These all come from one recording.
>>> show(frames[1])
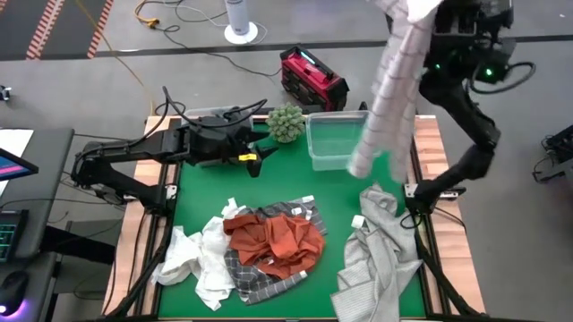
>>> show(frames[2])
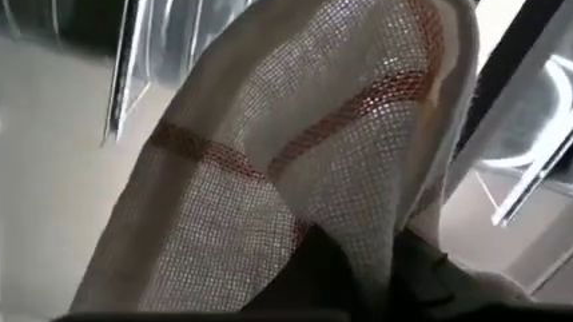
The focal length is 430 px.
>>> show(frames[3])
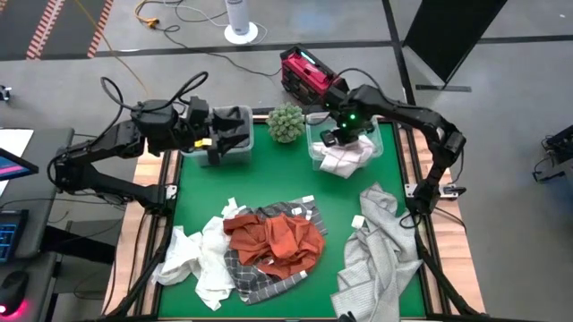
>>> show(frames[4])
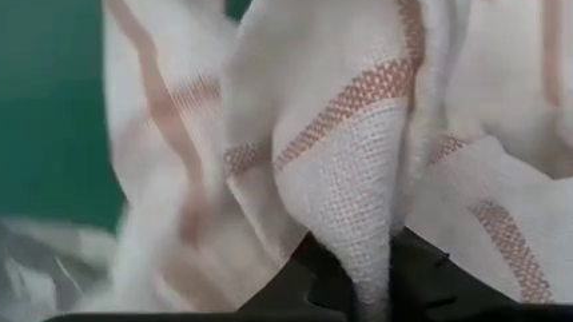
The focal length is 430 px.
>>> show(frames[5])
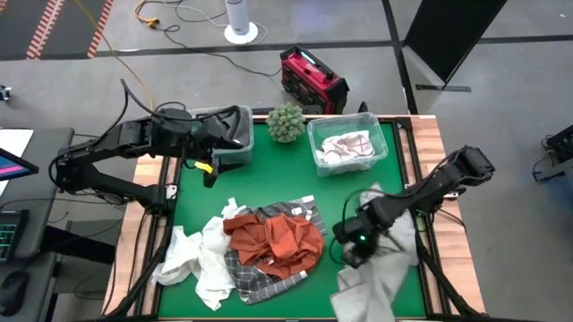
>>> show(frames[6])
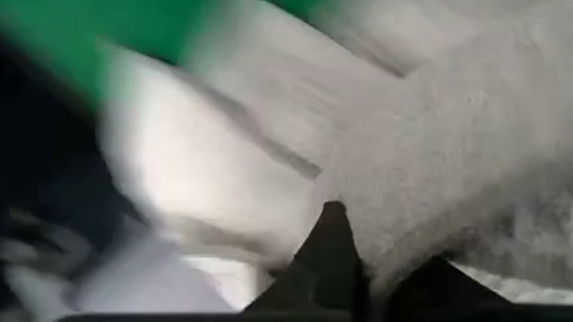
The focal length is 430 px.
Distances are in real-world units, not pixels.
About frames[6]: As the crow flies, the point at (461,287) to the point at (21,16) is 9.6 inches.
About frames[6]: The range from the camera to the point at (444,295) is 2.4 inches.
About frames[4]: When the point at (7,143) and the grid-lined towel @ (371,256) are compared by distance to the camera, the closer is the grid-lined towel @ (371,256).
